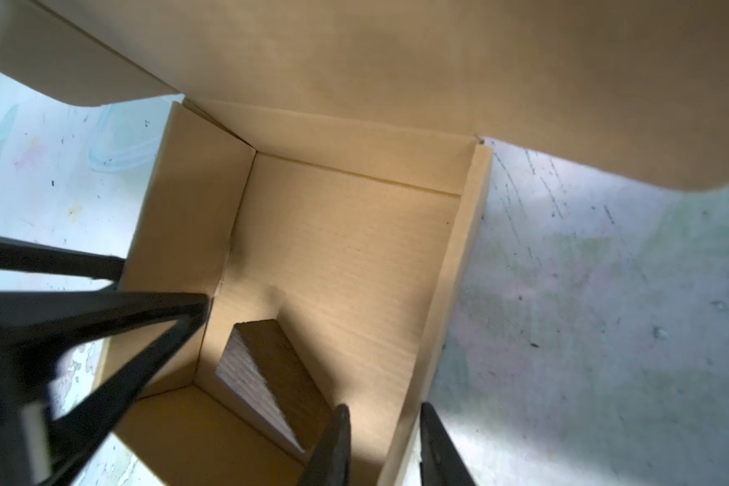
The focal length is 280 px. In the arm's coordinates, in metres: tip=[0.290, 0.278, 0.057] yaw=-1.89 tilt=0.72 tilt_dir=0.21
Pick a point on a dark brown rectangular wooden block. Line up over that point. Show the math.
Dark brown rectangular wooden block: pixel (272, 376)
Spot straight below the gripper: (412, 384)
Error right in the picture ~ -0.062 m
Error up in the picture ~ 0.004 m
Picture right, in the arm's axes = (cos(yaw), sin(yaw)) = (cos(-1.89), sin(-1.89)) = (-0.314, -0.949)
Picture up, in the arm's axes = (-sin(yaw), cos(yaw)) = (0.949, -0.314)
Move = error right * picture right + error up * picture up = -0.062 * (-0.314, -0.949) + 0.004 * (0.949, -0.314) = (0.023, 0.058) m
Target = tip + move = (0.290, 0.278) + (0.023, 0.058) = (0.313, 0.336) m
Distance to move = sqrt(0.023**2 + 0.058**2) = 0.062 m
Already lined up (within 0.02 m)? 0.062 >= 0.02, so no
